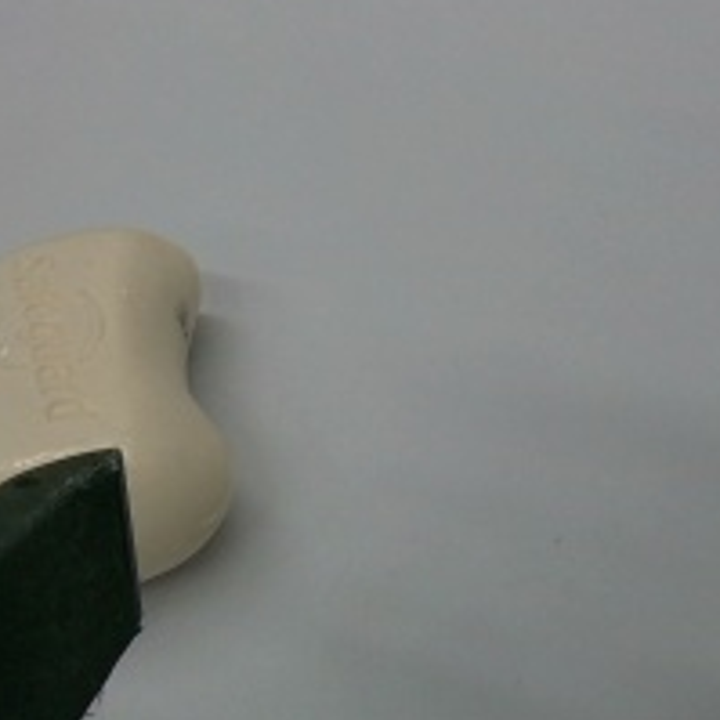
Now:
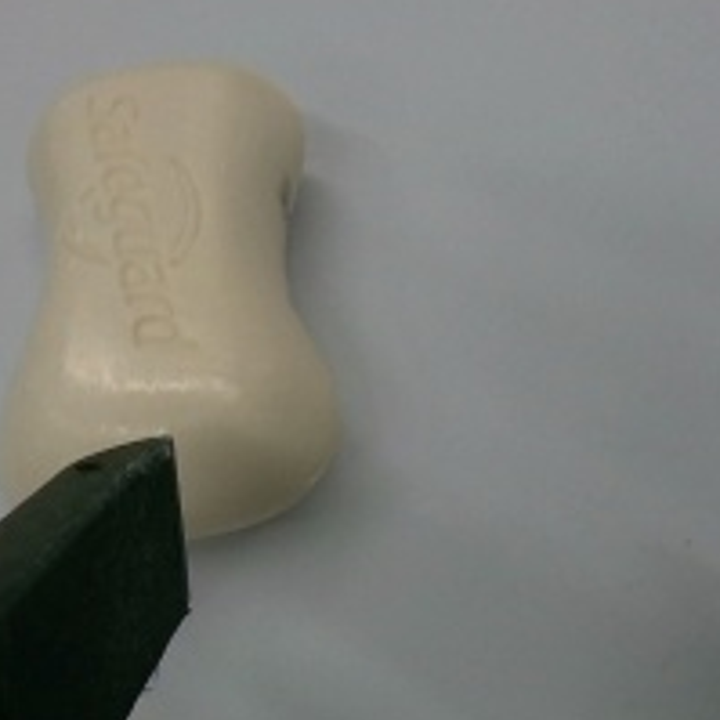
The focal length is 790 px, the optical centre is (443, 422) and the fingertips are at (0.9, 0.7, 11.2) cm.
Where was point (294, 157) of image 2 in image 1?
[191, 290]
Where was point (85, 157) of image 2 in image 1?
[9, 300]
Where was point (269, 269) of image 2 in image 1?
[167, 363]
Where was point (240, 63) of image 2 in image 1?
[145, 229]
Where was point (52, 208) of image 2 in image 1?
out of view
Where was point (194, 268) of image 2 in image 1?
[98, 362]
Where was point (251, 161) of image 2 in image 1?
[150, 288]
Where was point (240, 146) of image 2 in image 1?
[141, 279]
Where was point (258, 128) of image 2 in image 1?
[156, 266]
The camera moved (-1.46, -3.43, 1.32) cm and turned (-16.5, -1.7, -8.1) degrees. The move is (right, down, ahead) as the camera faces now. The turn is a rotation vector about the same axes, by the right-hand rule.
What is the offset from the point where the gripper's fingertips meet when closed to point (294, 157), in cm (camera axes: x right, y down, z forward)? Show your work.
In image 1: (191, 290)
Lens distortion: small
With the camera's turn undone = (191, 290) rotated by (16.5, 1.7, 8.1) degrees = (232, 2)
Shift in y = 2 − 157 = -155 px
Pixels from centre = 2 − 422 = -420 px
Depth = (focal length × move down − pixels from centre × move ahead) ÷ shift = (790 × (-3.43) − (-420) × 1.32) ÷ (-155) = (-2709.7 − (-554.4)) ÷ (-155) = -2155.3 ÷ (-155) = 13.9 cm
Right of the camera = (x − centre x) × depth ÷ focal length = (294 − 443) × 13.9 ÷ 790 = -2.6 cm
Down from the camera = (y − centre y) × depth ÷ focal length = (157 − 422) × 13.9 ÷ 790 = -4.7 cm
Offset = (right, down, depth) − fingertips = (-2.6, -4.7, 13.9) − (0.9, 0.7, 11.2) = (-3.5, -5.4, 2.7) cm
Between the fingers? no
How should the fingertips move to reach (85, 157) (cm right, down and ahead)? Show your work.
In image 1: (9, 300)
Lens distortion: small
With the camera's turn undone = (9, 300) rotated by (16.5, 1.7, 8.1) degrees = (36, -13)
Shift in y = -13 − 157 = -170 px
Pixels from centre = -13 − 422 = -435 px
Depth = (focal length × move down − pixels from centre × move ahead) ÷ shift = (790 × (-3.43) − (-435) × 1.32) ÷ (-170) = (-2709.7 − (-574.2)) ÷ (-170) = -2135.5 ÷ (-170) = 12.6 cm
Right of the camera = (x − centre x) × depth ÷ focal length = (85 − 443) × 12.6 ÷ 790 = -5.7 cm
Down from the camera = (y − centre y) × depth ÷ focal length = (157 − 422) × 12.6 ÷ 790 = -4.2 cm
Offset = (right, down, depth) − fingertips = (-5.7, -4.2, 12.6) − (0.9, 0.7, 11.2) = (-6.6, -4.9, 1.4) cm
Between the fingers? no
